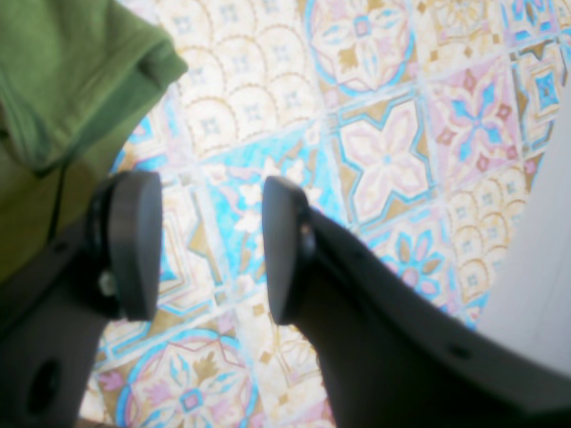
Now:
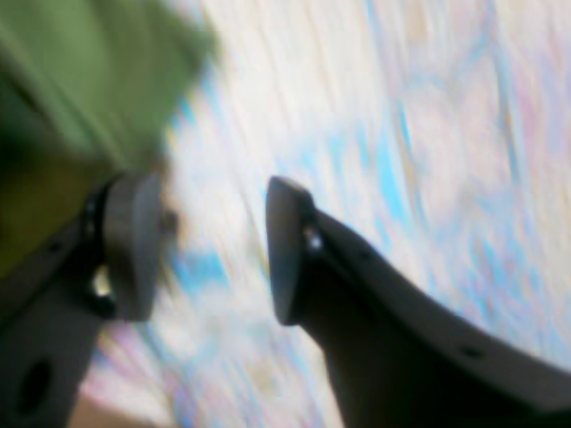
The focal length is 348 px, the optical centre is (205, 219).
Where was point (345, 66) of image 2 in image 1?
[287, 82]
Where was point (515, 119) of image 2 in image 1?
[430, 135]
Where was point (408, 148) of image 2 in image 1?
[343, 157]
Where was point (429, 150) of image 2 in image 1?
[361, 159]
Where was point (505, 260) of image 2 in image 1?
[428, 259]
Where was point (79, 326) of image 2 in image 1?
on the gripper
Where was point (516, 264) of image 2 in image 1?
[437, 262]
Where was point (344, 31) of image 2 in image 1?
[285, 49]
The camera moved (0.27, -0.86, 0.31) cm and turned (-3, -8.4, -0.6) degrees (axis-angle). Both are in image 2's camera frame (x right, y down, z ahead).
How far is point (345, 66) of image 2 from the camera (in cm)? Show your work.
Match in image 1: (287, 82)
Lens distortion: small
Corrected for the turn = (287, 82) rotated by (3, 8.4, 0.6) degrees = (348, 54)
Shift in y = 54 - 66 = -12 px
Pixels from centre = 54 - 219 = -165 px
Depth = (focal length · move down - pixels from centre · move ahead) / shift = (348 · (-0.86) - (-165) · 0.31) / (-12) = (-299.28 - (-51.15)) / (-12) = -248.13 / (-12) = 20.7 cm
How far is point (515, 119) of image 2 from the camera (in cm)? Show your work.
Match in image 1: (430, 135)
Lens distortion: small
Corrected for the turn = (430, 135) rotated by (3, 8.4, 0.6) degrees = (516, 107)
Shift in y = 107 - 119 = -12 px
Pixels from centre = 107 - 219 = -112 px
Depth = (focal length · move down - pixels from centre · move ahead) / shift = (348 · (-0.86) - (-112) · 0.31) / (-12) = (-299.28 - (-34.72)) / (-12) = -264.56 / (-12) = 22.0 cm
